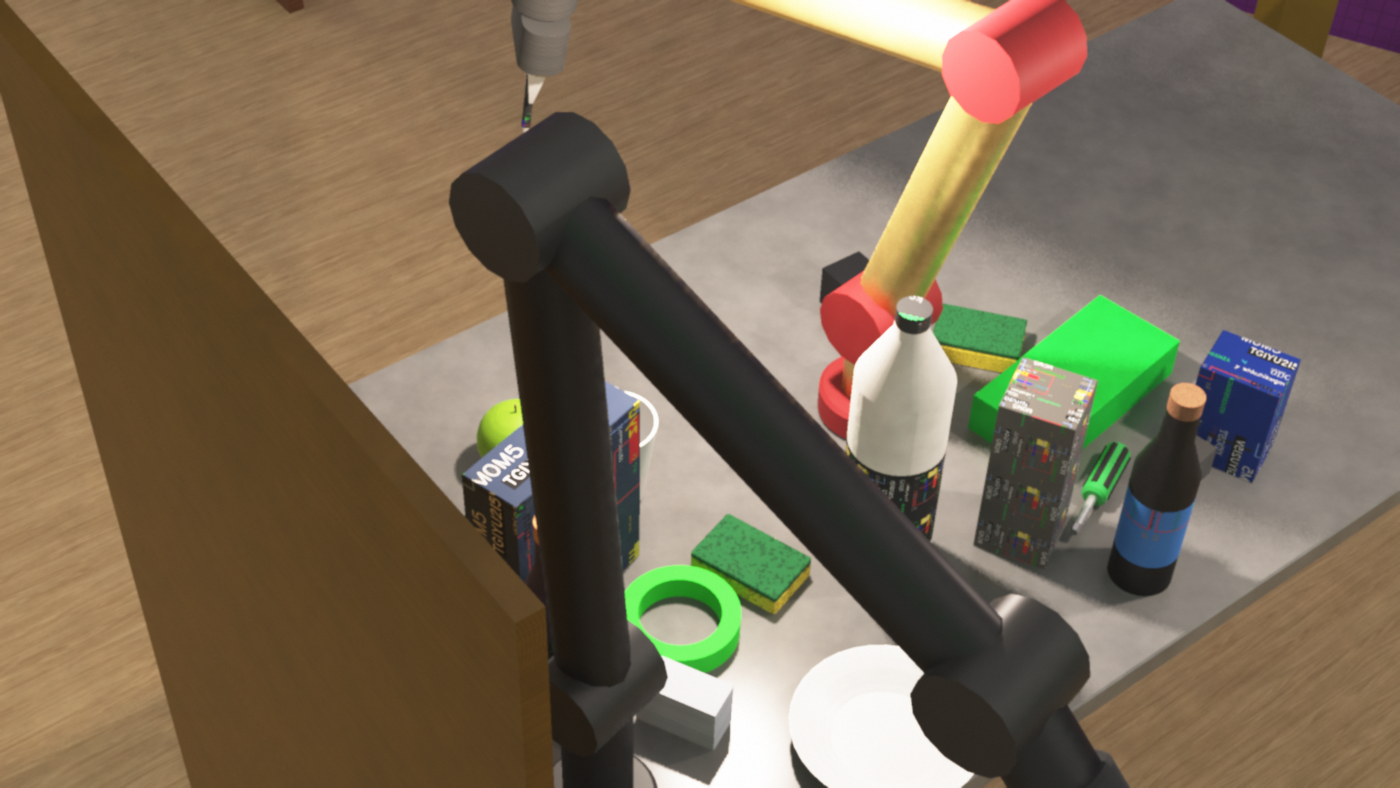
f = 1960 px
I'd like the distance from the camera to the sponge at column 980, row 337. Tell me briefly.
I'd say 2.02 metres.

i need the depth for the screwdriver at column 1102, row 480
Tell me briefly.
Estimated at 1.88 metres.

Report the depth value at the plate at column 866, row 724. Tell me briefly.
I'd say 1.69 metres.

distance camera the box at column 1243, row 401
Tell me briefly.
1.86 metres or so.

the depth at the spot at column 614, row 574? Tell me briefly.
Roughly 1.40 metres.

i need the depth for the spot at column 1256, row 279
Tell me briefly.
I'd say 2.14 metres.

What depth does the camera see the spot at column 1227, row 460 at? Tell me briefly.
1.92 metres from the camera.

